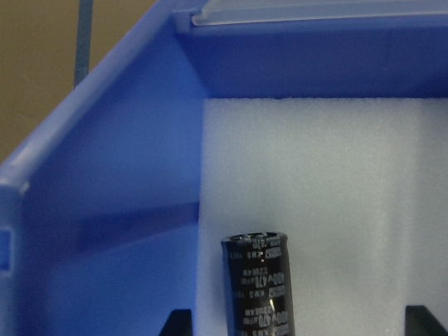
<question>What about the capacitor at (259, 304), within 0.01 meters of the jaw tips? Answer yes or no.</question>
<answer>no</answer>
